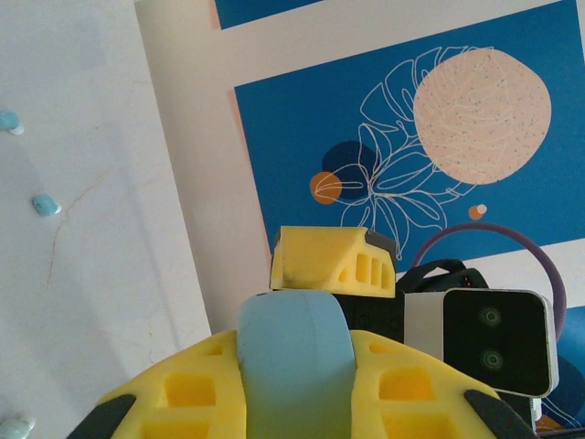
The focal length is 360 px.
how far away is pixel 138,52 from the camera in this shot
No need to be exact. roughly 608 mm
What distance separates pixel 228,156 from the camera? No need to be exact. roughly 708 mm
Estimate the camera's range to pixel 348,249. No need to be exact. roughly 127 mm
Pick the nearer of pixel 344,256 and pixel 528,117. pixel 344,256
In this picture, how far from the camera is pixel 16,171? No need to be exact. roughly 327 mm
